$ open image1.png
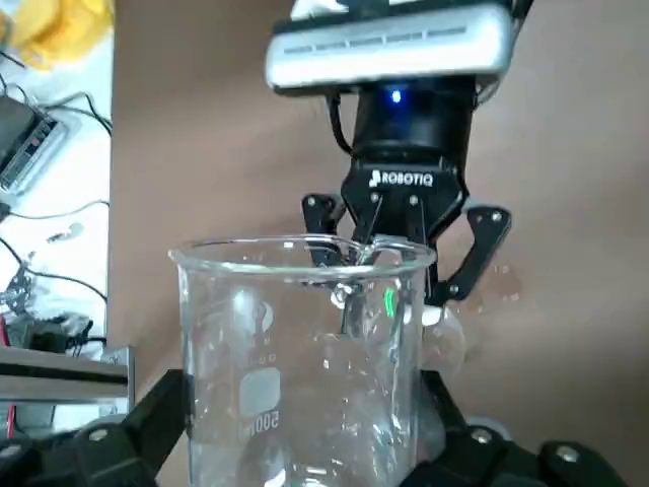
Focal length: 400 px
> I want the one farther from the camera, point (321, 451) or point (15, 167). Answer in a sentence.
The farther one is point (15, 167).
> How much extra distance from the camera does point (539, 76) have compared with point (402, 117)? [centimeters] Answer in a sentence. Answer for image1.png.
It's 24.1 centimeters deeper.
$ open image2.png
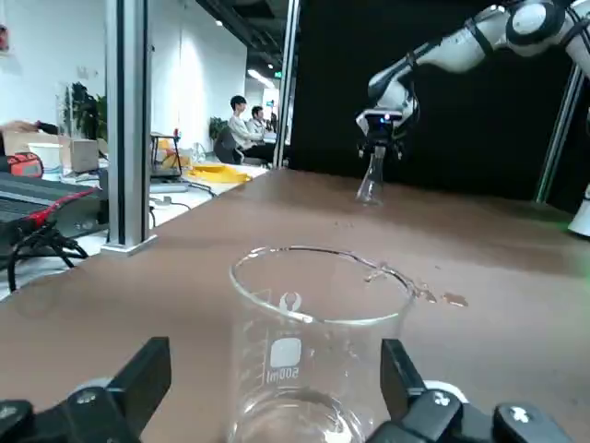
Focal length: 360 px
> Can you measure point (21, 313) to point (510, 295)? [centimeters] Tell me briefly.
About 57.4 centimeters apart.
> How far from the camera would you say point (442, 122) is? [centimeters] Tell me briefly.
About 151.2 centimeters.
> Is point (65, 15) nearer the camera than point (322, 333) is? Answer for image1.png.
No
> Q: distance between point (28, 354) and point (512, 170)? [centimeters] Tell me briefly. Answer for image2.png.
Best guess: 172.4 centimeters.
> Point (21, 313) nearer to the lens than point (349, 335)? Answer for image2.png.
No
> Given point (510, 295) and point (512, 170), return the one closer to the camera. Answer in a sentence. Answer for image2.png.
Point (510, 295) is in front.
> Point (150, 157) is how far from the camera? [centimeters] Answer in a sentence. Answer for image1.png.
It's 59.5 centimeters away.
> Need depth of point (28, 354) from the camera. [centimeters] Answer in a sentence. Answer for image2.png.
It's 27.2 centimeters away.
